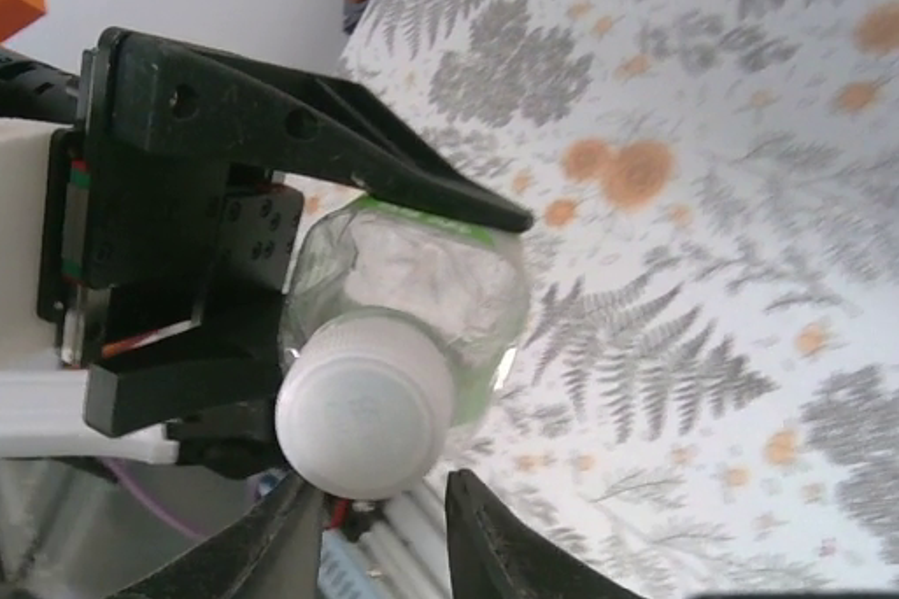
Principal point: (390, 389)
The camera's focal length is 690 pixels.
1. What is the camera-relative position of the bottle, in centimeters, with the axes x right, y down, z forward?
[0.8, -2.9, 17.1]
